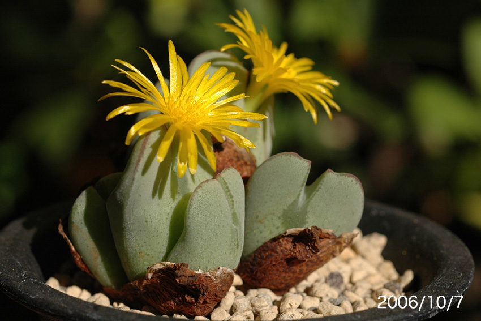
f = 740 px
The succulent plant at (x=206, y=192) — depth, in cm? A rough figure will do. Answer in a sentence.
Answer:
Relative to the camera, the succulent plant at (x=206, y=192) sits at a depth of 12 centimeters.
How far away from the viewer does the yellow flower at (x=184, y=108) sit, in cm? A rough figure will do. Answer in a sentence.
Answer:
The yellow flower at (x=184, y=108) lies at roughly 12 centimeters from the camera.
For the log: distance between the succulent plant at (x=206, y=192) and the dried papery husk at (x=168, y=286), in cm? A rough figure will do. Answer in a sentence.
Answer:
In the real scene, the succulent plant at (x=206, y=192) and the dried papery husk at (x=168, y=286) are separated by 2 centimeters, point to point.
need distance point (x=151, y=247) to the yellow flower at (x=184, y=108)
Report lengths in cm. A rough figure will do. Answer in a sentence.
Answer:
Measured in 3D, the distance from point (x=151, y=247) to the yellow flower at (x=184, y=108) is 2 centimeters.
If I'm looking through this camera, how far away is the dried papery husk at (x=168, y=286), in cm? A rough figure will do. Answer in a sentence.
Answer:
In camera coordinates, the dried papery husk at (x=168, y=286) has a depth of 12 centimeters.
Give me the range from the camera to the green succulent leaf at (x=150, y=205). Report lengths in cm. A rough figure will do. Answer in a sentence.
Answer:
Judging by eye, the green succulent leaf at (x=150, y=205) is 12 centimeters from the camera.
i need the depth for the yellow petal at (x=206, y=148)
Report lengths in cm. A rough figure will do. Answer in a sentence.
Answer:
The yellow petal at (x=206, y=148) sits 12 centimeters from the camera.
What distance separates point (x=176, y=67) from the camera, in cm? A rough figure will do. Answer in a sentence.
Answer:
Looking through the camera, point (x=176, y=67) is about 12 centimeters away.
